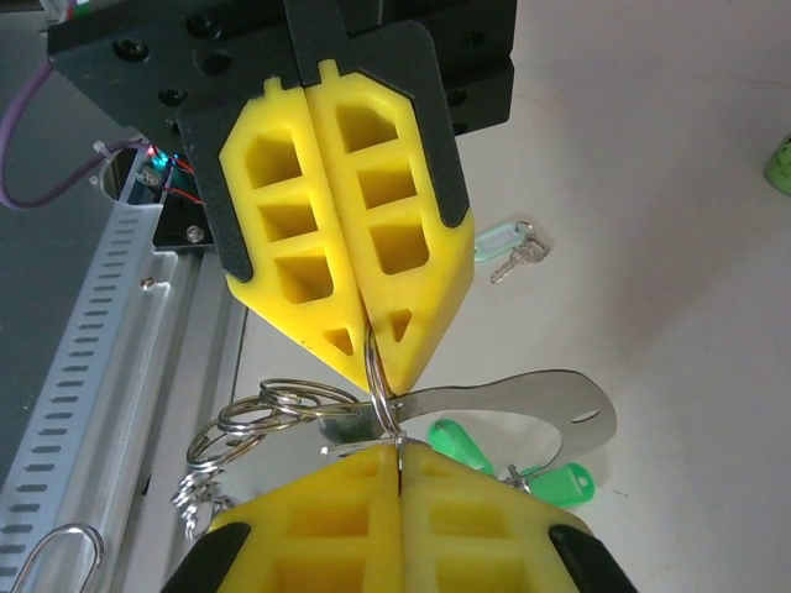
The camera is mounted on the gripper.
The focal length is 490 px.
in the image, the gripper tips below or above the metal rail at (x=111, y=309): below
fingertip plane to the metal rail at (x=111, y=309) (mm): 238
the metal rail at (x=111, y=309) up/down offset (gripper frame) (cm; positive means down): 9.4
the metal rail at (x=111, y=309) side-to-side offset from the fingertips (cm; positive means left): 20.8
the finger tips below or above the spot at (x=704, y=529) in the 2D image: above
